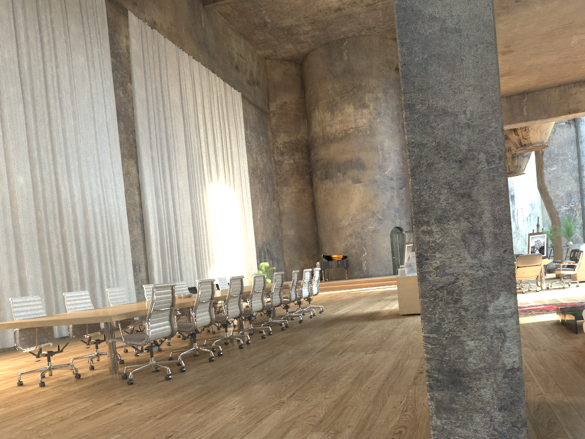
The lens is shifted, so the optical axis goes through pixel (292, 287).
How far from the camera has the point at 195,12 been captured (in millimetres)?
18236

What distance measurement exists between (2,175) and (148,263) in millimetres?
4995

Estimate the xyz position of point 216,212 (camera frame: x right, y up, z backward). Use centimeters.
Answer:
(-274, 268, -1805)

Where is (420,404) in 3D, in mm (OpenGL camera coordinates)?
(900, -829, -3541)

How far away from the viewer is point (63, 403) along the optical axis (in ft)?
15.3

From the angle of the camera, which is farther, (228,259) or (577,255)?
(228,259)

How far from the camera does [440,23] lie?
238cm

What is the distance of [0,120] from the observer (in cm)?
980

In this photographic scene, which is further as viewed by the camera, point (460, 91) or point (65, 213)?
point (65, 213)

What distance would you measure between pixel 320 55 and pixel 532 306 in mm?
19393

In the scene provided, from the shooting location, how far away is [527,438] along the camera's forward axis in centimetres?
238

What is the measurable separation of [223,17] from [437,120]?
21.1 metres

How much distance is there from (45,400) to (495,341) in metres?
4.27

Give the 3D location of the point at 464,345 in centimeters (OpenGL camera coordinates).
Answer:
(83, -28, -244)

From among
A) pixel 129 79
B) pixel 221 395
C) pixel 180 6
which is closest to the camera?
pixel 221 395

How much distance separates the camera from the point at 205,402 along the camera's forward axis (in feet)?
13.7

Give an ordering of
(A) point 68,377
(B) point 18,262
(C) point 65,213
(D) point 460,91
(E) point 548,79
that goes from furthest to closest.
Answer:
(C) point 65,213
(B) point 18,262
(E) point 548,79
(A) point 68,377
(D) point 460,91

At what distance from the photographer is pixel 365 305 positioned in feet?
40.4

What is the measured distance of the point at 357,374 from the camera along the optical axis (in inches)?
185

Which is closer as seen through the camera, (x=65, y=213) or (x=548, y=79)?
(x=548, y=79)

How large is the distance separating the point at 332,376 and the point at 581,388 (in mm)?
2028

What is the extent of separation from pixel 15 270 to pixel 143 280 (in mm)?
4379

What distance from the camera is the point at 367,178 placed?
23566 millimetres
